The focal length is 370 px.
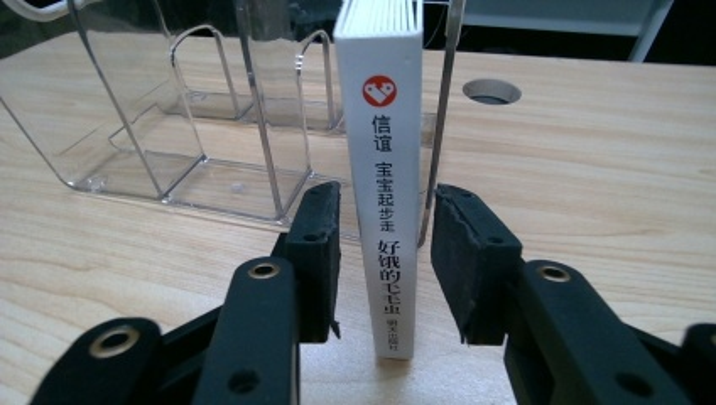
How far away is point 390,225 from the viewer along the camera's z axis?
0.088m

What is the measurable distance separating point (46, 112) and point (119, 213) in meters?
0.075

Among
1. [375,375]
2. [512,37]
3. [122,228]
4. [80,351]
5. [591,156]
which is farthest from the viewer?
[512,37]

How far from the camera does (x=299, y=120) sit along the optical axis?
21.4 centimetres

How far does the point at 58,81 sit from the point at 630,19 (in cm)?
181.0

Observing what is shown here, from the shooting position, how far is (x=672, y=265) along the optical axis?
0.604 feet

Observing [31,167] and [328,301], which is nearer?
[328,301]

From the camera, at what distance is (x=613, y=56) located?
5.133 feet

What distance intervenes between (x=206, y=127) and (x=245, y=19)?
0.570ft

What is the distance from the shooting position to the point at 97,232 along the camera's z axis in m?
0.218

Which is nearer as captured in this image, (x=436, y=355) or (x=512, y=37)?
(x=436, y=355)

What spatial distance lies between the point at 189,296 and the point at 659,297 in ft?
0.741

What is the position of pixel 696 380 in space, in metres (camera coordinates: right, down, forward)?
(0.053, 0.028, 0.057)

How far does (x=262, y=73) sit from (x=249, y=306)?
0.130 m

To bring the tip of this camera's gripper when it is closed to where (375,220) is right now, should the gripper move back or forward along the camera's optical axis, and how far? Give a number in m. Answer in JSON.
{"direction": "back", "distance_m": 0.026}

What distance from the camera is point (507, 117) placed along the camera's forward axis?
11.46 inches

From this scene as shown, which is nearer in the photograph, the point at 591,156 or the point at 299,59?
the point at 299,59

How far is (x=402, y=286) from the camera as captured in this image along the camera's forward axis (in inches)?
4.04

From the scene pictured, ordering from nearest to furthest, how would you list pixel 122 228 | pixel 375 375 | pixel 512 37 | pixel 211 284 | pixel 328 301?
1. pixel 328 301
2. pixel 375 375
3. pixel 211 284
4. pixel 122 228
5. pixel 512 37

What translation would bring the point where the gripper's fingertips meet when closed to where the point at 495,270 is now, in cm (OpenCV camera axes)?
(1.9, 0.7, -3.8)

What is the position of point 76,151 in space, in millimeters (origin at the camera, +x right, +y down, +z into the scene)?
(-189, -34, 245)

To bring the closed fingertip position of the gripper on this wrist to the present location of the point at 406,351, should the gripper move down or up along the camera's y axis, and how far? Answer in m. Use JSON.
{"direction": "down", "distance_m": 0.055}

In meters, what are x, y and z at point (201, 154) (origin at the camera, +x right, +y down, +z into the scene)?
(-0.109, -0.034, 0.256)

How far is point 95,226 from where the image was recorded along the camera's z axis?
22.1 cm

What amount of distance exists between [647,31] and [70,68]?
1.825m

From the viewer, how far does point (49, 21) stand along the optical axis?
21.7cm

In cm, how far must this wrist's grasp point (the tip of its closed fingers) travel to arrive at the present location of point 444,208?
2.4
